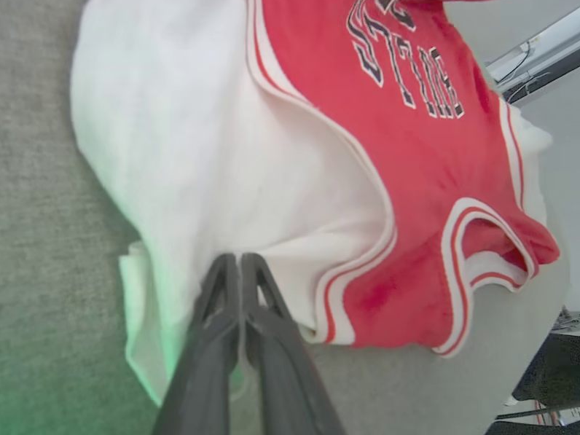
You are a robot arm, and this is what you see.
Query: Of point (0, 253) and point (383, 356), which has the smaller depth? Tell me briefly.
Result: Point (0, 253) sits closer.
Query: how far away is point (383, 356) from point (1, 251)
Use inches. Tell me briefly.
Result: Approximately 6.0 in.
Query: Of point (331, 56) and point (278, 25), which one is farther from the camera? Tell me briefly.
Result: Point (331, 56) lies farther out.
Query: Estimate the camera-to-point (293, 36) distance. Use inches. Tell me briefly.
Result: It's about 6.5 in away.
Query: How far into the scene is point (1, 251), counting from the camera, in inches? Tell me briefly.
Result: Looks like 2.9 in.
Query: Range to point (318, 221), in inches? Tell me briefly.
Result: Roughly 5.5 in from the viewpoint.
